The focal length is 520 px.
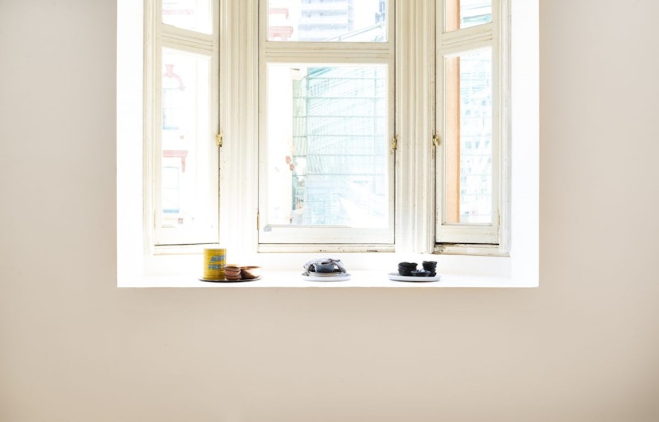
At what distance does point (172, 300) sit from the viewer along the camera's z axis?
7.07 feet

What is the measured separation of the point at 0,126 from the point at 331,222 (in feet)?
4.97

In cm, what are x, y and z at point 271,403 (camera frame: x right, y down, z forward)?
(-24, 79, 216)

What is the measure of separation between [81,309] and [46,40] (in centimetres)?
112

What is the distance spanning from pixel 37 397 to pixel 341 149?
68.3 inches

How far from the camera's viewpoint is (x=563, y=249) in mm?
2174

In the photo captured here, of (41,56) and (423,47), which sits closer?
(41,56)

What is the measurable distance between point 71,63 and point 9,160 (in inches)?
18.3

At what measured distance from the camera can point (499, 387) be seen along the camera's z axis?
2.16 metres

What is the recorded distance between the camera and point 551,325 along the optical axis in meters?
2.17

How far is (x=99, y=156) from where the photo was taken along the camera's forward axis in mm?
2154

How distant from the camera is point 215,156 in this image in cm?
262

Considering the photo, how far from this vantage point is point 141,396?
2.15 metres

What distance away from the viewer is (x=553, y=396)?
216 centimetres

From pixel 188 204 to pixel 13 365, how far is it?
39.1 inches

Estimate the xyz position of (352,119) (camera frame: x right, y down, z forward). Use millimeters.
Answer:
(120, -469, 2686)

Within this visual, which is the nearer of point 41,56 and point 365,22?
point 41,56

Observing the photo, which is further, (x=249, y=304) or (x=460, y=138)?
(x=460, y=138)

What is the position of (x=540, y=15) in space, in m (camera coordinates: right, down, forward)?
(0.88, -0.82, 2.18)

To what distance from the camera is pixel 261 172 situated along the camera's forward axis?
265 cm

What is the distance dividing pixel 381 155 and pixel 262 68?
752 millimetres
